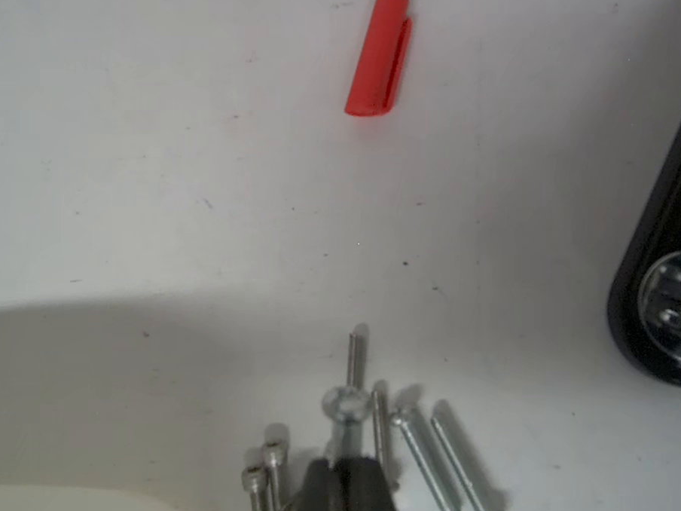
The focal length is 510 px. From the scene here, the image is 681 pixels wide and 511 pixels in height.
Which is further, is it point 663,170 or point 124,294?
point 124,294

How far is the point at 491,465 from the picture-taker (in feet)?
0.525

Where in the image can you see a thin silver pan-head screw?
[341, 414]

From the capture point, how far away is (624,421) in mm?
154

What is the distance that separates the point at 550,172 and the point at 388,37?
0.216 ft

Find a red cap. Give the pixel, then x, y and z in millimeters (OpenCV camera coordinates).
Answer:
[381,53], at (14, -62, 162)

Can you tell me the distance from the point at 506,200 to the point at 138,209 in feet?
0.423

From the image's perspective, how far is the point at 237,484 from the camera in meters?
0.173

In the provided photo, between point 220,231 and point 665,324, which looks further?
point 220,231

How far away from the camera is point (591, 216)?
15.7 cm

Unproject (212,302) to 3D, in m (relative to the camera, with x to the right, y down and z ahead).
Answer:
(-0.044, 0.014, 0.177)

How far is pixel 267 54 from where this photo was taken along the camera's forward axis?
0.178 meters

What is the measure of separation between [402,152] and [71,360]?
0.136 meters

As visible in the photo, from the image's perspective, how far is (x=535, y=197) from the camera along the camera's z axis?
0.160 m

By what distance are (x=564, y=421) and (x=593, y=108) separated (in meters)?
0.089

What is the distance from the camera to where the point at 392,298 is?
16.7 cm

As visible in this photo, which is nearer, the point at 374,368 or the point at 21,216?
the point at 374,368

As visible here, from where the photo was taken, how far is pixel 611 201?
156 mm

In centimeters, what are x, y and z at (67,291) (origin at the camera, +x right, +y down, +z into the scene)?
(-10.1, 1.1, 18.7)
